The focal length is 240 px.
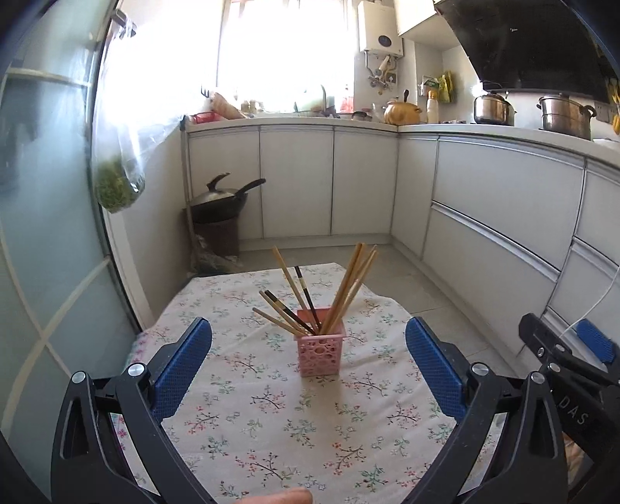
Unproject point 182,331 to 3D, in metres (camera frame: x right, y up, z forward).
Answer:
(-0.282, -0.172, 0.457)

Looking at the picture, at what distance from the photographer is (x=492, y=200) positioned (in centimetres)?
65.3

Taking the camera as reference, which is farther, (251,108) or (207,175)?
(251,108)

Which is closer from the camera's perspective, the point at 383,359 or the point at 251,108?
the point at 383,359

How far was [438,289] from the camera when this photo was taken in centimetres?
107.3

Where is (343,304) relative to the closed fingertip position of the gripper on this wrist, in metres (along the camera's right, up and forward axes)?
(0.053, -0.045, 0.236)

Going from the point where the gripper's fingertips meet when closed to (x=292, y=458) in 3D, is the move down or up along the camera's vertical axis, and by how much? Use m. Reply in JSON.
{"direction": "down", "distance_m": 0.245}

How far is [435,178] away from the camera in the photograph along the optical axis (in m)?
0.980

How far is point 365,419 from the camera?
29.3 cm

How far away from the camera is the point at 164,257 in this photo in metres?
0.851

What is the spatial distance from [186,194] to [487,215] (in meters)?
1.146

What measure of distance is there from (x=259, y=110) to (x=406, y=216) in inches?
52.48

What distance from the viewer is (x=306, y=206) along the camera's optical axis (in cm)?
136.2

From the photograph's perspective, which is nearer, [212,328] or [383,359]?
[383,359]

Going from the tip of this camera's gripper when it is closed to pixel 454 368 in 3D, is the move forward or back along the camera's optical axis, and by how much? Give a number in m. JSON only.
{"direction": "back", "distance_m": 0.062}

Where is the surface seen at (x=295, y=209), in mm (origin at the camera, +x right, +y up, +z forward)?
(-83, 257, 1360)

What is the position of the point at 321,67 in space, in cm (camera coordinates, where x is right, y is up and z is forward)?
(9.2, 147.8, 147.5)

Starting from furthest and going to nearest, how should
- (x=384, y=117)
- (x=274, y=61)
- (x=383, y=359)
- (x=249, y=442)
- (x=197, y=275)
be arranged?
(x=274, y=61)
(x=384, y=117)
(x=197, y=275)
(x=383, y=359)
(x=249, y=442)

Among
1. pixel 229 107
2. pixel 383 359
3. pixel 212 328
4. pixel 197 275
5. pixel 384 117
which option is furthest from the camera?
pixel 384 117

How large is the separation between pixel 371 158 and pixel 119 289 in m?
1.338

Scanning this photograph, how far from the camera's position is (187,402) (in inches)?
11.90

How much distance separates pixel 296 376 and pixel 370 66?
2066mm

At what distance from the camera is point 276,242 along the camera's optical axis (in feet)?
4.732

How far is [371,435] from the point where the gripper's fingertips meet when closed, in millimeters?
283

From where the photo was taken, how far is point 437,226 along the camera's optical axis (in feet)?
3.337

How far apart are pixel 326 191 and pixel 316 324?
1.062 m

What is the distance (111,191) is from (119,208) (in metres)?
0.033
